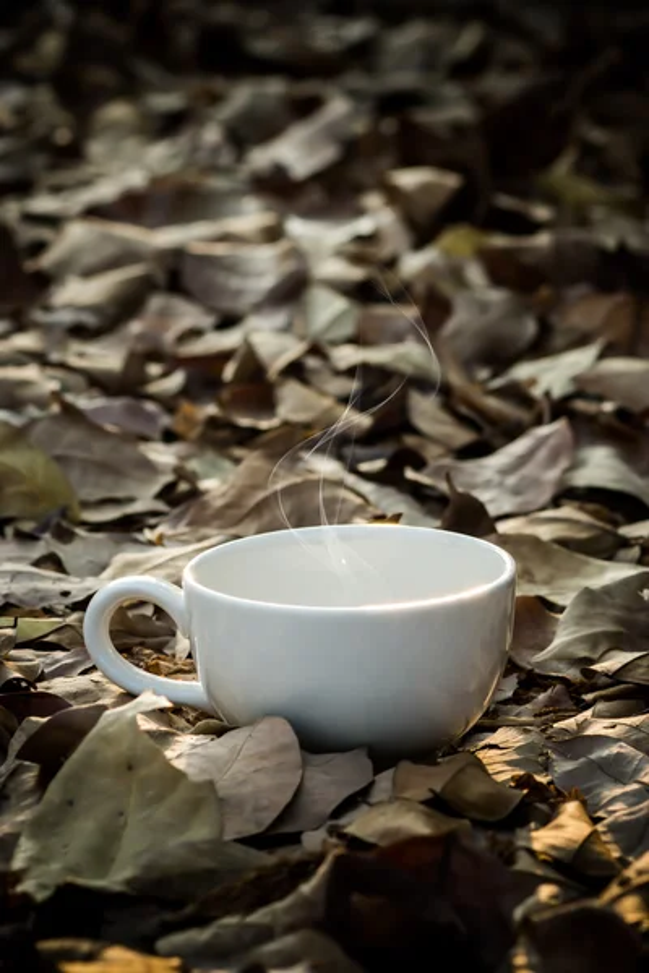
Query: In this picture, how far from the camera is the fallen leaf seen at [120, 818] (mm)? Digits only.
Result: 602
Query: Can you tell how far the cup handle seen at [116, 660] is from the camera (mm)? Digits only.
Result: 673
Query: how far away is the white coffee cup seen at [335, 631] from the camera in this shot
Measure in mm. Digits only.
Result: 622
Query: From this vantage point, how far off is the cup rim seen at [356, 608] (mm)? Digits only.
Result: 619
